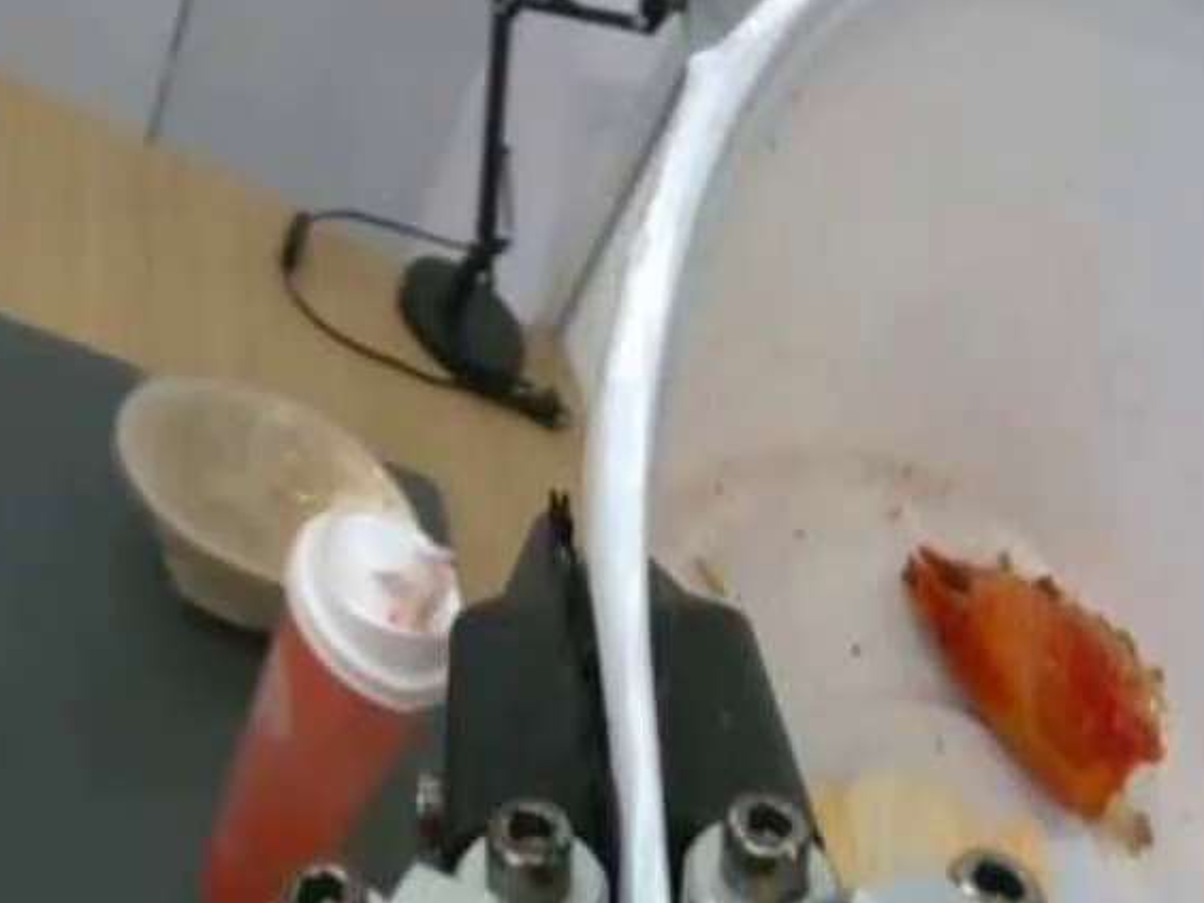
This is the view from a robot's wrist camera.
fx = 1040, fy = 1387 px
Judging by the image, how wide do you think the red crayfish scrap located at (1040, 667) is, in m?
0.035 m

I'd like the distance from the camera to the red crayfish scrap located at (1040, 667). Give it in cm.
21.0 cm

